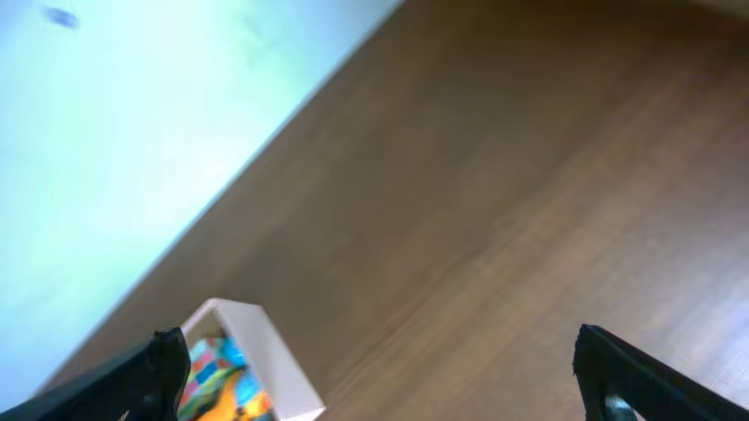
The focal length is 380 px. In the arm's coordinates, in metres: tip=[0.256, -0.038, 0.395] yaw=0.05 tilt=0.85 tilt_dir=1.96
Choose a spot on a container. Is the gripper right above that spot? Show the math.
Container: pixel (275, 363)
Spot straight below the gripper: (496, 351)
Error right in the image ≈ -0.273 m
Error up in the image ≈ -0.015 m
Image right, in the arm's axes = (cos(yaw), sin(yaw)) = (cos(0.05), sin(0.05)) = (0.999, 0.050)
Image up, in the arm's axes = (-sin(yaw), cos(yaw)) = (-0.050, 0.999)
Move = error right × image right + error up × image up = -0.273 × (0.999, 0.050) + (-0.015) × (-0.050, 0.999) = (-0.272, -0.029) m
Goal = tip + move = (0.256, -0.038) + (-0.272, -0.029) = (-0.016, -0.067) m
Length of the move = √((-0.272)² + (-0.029)²) = 0.274 m
Lined up (within 0.02 m)? 0.274 ≥ 0.02, so no
